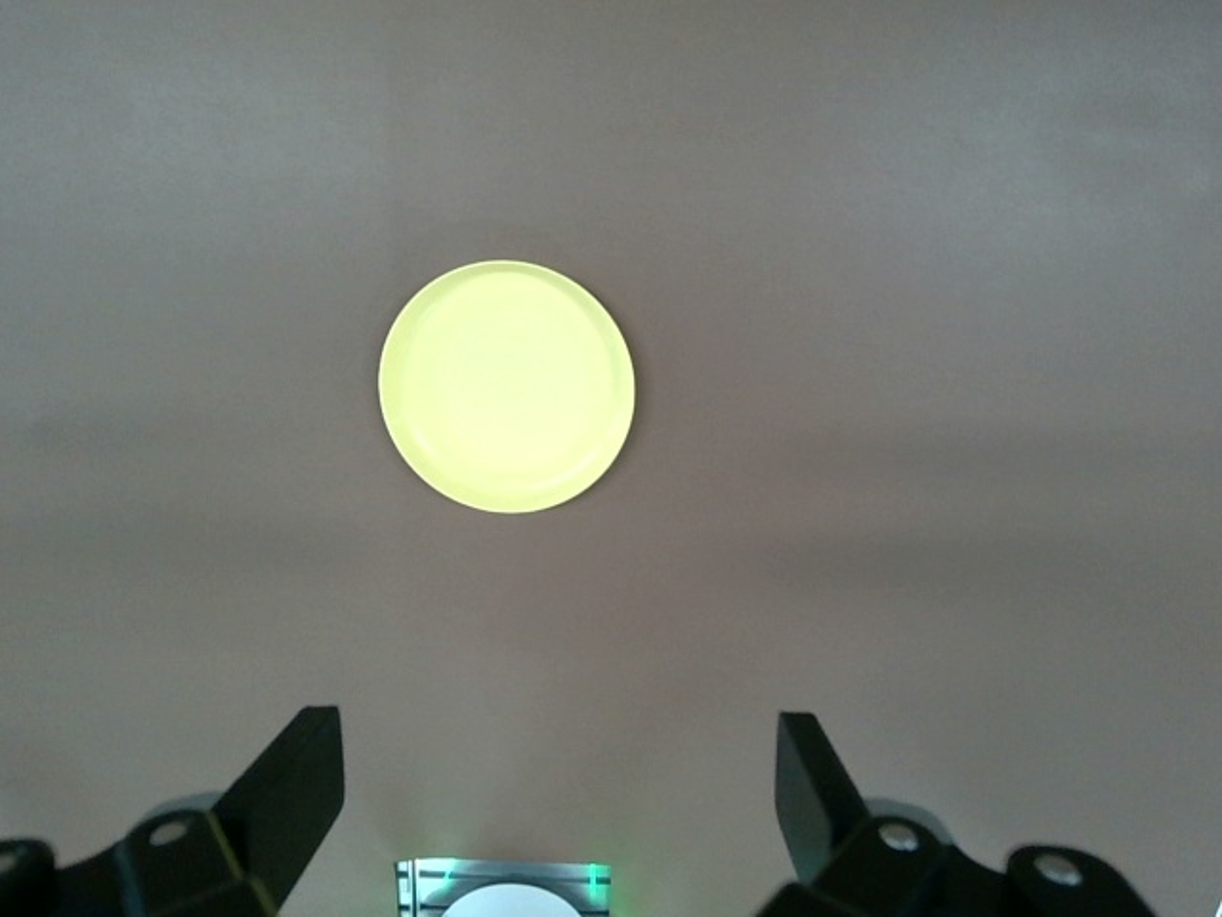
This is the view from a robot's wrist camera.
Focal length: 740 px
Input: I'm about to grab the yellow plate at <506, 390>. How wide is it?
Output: Looks like 7 inches.
